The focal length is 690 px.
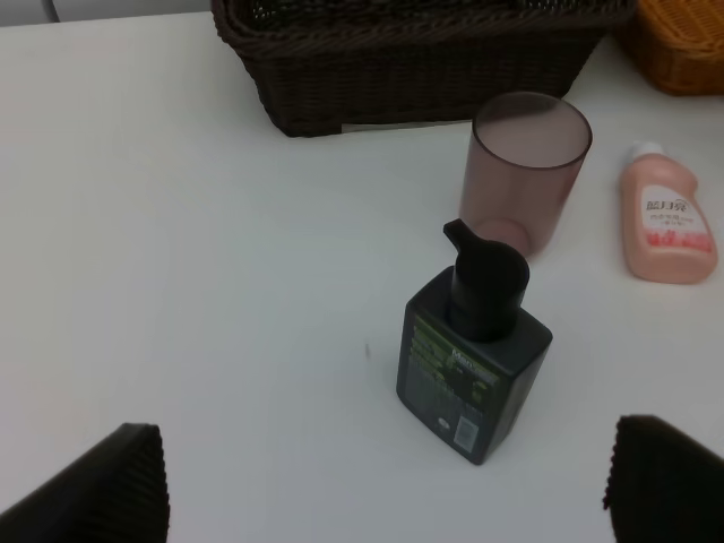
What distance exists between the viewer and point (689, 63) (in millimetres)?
569

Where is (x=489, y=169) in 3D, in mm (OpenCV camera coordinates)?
(78, -59, 420)

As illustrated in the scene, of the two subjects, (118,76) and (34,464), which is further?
(118,76)

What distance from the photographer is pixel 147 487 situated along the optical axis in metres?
0.103

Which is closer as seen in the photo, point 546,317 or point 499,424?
point 499,424

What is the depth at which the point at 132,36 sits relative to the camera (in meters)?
0.654

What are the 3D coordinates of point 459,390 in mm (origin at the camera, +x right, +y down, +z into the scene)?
(50, 63, 347)

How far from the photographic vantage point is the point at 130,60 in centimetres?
63.2

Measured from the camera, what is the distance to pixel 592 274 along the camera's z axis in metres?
0.491

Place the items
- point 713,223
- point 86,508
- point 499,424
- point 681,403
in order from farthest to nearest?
point 713,223 → point 681,403 → point 499,424 → point 86,508

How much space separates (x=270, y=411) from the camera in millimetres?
418

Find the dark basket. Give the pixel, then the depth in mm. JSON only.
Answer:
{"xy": [419, 58], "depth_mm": 504}

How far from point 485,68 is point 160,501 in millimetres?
474

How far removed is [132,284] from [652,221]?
1.171ft

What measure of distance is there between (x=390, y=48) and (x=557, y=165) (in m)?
0.148

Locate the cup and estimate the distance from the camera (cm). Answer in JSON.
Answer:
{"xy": [528, 170], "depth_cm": 40.6}

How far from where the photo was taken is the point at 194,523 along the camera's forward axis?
37.5cm

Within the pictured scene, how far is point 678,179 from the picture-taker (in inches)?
19.43

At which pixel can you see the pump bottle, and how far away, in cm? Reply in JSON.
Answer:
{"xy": [472, 352], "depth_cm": 31.7}

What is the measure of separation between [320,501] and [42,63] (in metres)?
0.474

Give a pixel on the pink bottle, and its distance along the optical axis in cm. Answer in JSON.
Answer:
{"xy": [668, 216], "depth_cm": 47.0}
